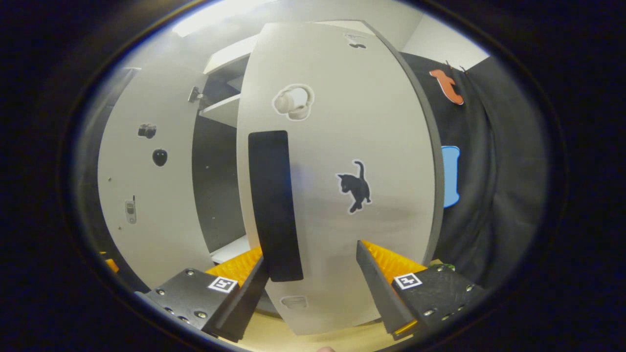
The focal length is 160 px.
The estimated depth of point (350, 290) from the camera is 15.0 centimetres.
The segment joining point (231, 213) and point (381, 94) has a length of 54.7 centimetres.
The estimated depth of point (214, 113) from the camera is 35.5 centimetres.
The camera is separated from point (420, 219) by 15.3 centimetres.
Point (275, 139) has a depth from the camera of 11.4 centimetres.
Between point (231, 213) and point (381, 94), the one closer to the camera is point (381, 94).
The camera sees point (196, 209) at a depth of 32.3 centimetres.
